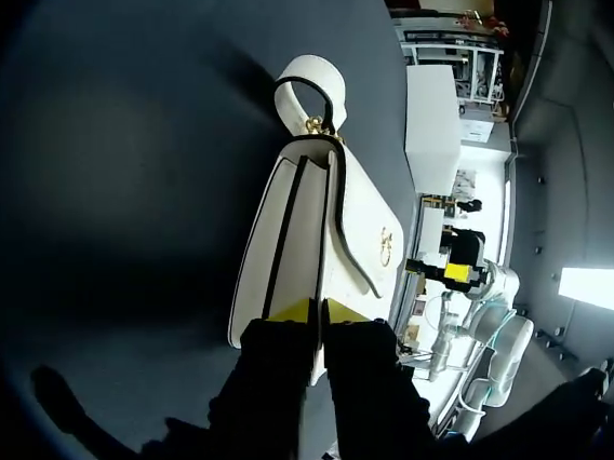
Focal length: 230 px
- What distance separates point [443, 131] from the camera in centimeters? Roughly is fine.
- About 47 cm
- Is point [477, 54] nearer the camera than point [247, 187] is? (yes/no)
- No
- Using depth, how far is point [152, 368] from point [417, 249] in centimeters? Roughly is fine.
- About 156 cm
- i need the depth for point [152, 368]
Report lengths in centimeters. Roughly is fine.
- About 8 cm
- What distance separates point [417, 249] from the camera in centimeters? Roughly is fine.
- About 140 cm
